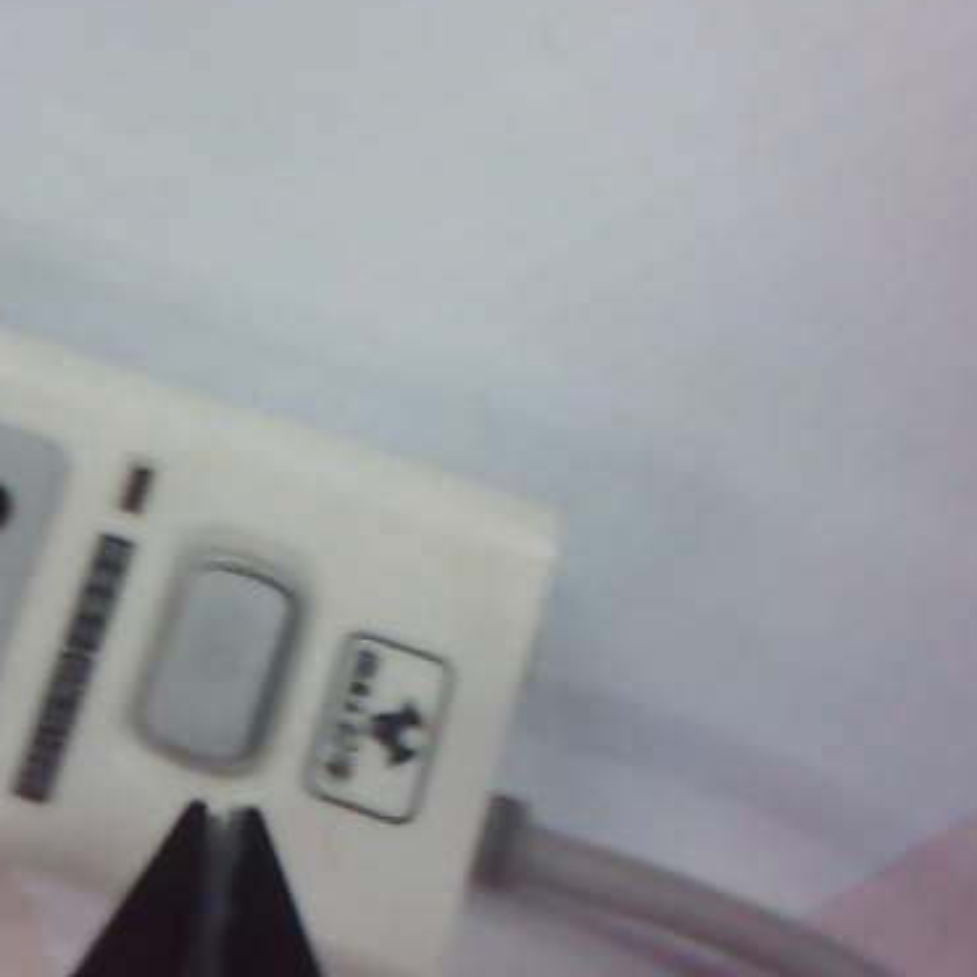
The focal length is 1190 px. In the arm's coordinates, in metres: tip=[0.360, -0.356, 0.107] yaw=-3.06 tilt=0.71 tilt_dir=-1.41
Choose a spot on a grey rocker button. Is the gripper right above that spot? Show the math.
Grey rocker button: pixel (206, 664)
Going straight down, the gripper lands at: (271, 764)
Offset right in the picture ≈ -0.007 m
Offset up in the picture ≈ 0.011 m
Picture right, in the arm's axes = (cos(yaw), sin(yaw)) = (cos(-3.06), sin(-3.06)) = (-0.997, -0.082)
Picture up, in the arm's axes = (-sin(yaw), cos(yaw)) = (0.082, -0.997)
Move = offset right × picture right + offset up × picture up = -0.007 × (-0.997, -0.082) + 0.011 × (0.082, -0.997) = (0.008, -0.010) m
Target = tip + move = (0.360, -0.356) + (0.008, -0.010) = (0.368, -0.366) m
Length of the move = √(0.008² + (-0.010)²) = 0.013 m
Lined up (within 0.02 m)? 0.013 < 0.02, so yes
